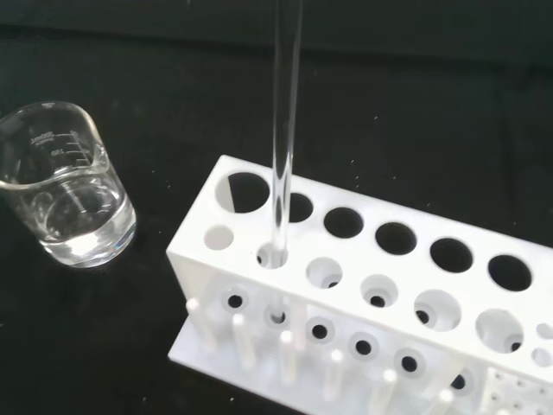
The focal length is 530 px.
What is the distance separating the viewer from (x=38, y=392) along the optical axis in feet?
1.06

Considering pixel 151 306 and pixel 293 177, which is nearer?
pixel 293 177

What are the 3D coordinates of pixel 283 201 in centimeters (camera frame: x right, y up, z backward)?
(0.2, 0.3, -23.2)

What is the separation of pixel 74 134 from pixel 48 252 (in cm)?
8.5

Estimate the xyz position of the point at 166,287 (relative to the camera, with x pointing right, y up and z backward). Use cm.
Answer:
(-7.6, -5.4, -35.9)

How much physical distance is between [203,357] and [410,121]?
0.821ft

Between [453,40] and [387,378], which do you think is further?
[453,40]

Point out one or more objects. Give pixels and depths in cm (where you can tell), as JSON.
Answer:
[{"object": "beaker", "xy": [65, 199]}, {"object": "white rack", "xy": [416, 285], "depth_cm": 25.8}]

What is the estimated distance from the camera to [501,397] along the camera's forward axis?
0.985 feet

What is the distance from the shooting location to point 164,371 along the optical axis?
328mm

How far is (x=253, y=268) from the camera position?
26.6 centimetres

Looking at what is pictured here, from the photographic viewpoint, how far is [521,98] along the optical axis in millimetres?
446

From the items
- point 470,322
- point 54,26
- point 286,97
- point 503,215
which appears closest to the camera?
point 286,97

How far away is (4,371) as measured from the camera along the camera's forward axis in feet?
1.08

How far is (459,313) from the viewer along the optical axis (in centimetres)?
25.5

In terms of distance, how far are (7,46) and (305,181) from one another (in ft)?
1.20

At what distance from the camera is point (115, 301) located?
0.35m

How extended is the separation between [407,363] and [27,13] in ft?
1.58
